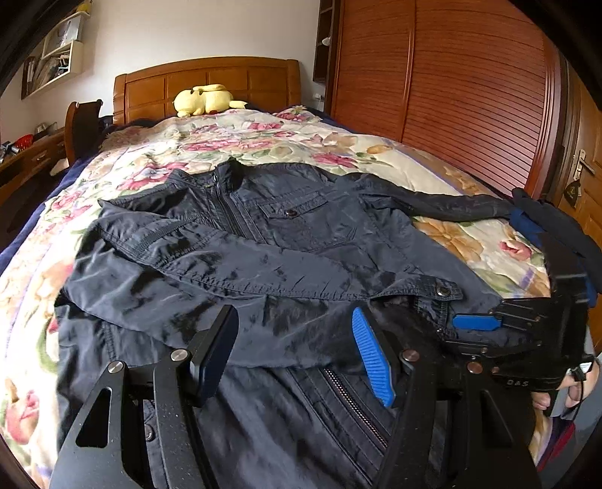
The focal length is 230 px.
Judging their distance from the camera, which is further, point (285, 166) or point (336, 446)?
point (285, 166)

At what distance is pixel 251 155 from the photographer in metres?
0.633

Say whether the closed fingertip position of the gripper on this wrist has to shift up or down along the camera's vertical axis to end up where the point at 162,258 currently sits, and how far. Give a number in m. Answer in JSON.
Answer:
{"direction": "up", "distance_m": 0.030}

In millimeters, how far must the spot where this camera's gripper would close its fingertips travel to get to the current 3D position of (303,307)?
81

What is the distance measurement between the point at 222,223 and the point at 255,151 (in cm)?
43.6

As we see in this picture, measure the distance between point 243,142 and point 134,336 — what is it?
79.7 centimetres

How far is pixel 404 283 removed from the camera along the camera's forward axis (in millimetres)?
217

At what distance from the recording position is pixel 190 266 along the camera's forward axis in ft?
0.793

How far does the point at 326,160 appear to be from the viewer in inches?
24.85

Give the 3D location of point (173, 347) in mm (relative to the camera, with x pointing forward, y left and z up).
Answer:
(162, 101, -77)

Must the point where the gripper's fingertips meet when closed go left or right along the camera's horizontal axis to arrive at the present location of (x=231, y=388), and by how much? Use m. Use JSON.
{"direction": "left", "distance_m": 0.048}

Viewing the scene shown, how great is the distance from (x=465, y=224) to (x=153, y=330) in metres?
0.570

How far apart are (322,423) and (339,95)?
1.676 meters

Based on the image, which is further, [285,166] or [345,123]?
[345,123]

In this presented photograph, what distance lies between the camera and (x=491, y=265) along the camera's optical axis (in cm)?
30.2

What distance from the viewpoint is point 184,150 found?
27.90 inches

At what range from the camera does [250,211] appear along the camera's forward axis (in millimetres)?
363

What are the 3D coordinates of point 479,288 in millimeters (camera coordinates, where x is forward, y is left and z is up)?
(229, -237, -44)

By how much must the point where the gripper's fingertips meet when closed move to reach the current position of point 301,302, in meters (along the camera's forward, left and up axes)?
(0.086, -0.005, -0.011)

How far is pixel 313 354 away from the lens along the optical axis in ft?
0.560

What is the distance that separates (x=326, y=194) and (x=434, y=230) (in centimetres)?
21.4

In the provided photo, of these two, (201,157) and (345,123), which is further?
(345,123)

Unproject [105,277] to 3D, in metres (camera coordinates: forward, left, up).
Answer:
(0.200, 0.218, -0.026)

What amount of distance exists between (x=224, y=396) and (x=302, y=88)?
2.057 metres

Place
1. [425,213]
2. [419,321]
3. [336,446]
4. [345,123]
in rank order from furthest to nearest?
[345,123], [425,213], [419,321], [336,446]

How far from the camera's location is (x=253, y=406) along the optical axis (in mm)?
138

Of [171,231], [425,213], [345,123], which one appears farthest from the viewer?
[345,123]
